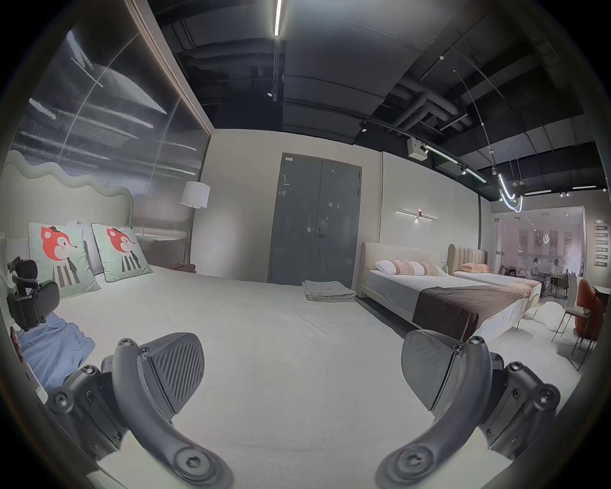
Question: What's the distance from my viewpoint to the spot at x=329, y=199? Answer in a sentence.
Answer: It's 2.96 m away.

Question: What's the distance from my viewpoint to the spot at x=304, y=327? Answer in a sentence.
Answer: It's 0.66 m away.

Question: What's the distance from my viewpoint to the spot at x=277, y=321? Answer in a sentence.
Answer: It's 0.69 m away.

